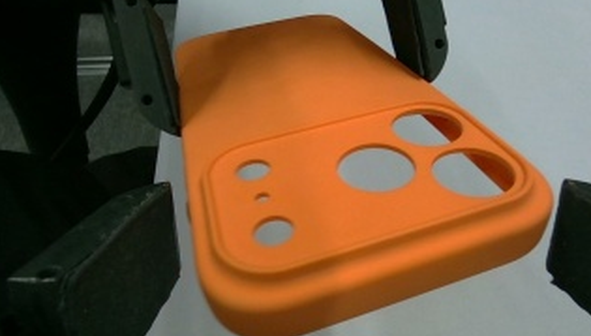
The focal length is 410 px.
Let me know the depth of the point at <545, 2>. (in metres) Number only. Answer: 0.427
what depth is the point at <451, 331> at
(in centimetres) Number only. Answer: 19.6
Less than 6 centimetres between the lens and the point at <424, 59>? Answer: no
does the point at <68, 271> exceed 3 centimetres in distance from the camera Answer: yes
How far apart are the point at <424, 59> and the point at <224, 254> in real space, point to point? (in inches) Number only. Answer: 3.1
